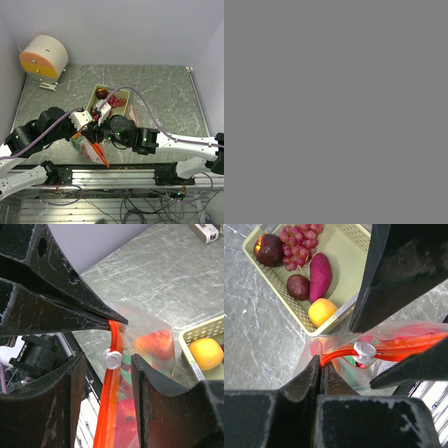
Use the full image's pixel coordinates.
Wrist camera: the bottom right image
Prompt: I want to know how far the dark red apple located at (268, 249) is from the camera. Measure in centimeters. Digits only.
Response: 40

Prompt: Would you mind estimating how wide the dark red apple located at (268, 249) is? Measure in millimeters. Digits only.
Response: 68

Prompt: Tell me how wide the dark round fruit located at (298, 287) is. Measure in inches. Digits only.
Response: 2

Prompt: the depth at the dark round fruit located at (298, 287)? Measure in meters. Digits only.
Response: 0.41

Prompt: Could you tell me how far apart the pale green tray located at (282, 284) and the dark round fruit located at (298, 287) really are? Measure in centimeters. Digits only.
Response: 7

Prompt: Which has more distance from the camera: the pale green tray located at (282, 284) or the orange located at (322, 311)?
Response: pale green tray

